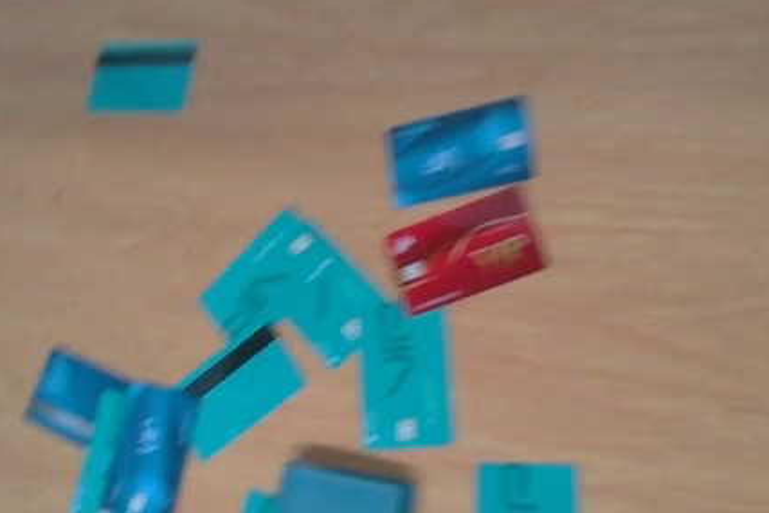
width of the red card: 5 cm
length of the red card: 8 cm
